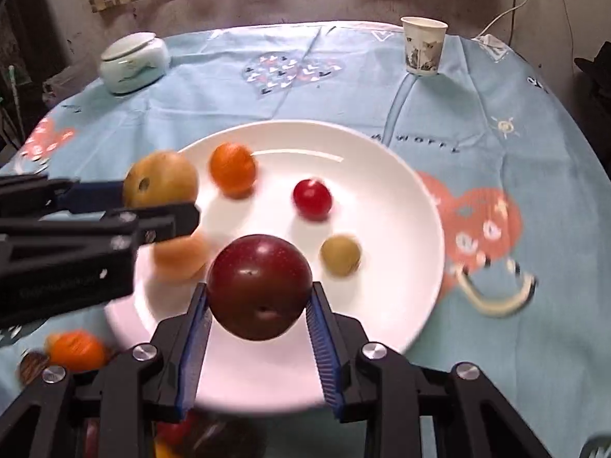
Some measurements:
Is a gripper opening of 2 cm wide enough to fit around the red tomato @ (x=312, y=196)? (Y/N)
N
Hey, how would you shift the red tomato @ (x=312, y=196) so it ends up where the white plate @ (x=384, y=203) is? Use the camera's left/right, up/down and forward/back. Use cm. Count right and down and forward as positive.
(+6.2, +0.5, +0.5)
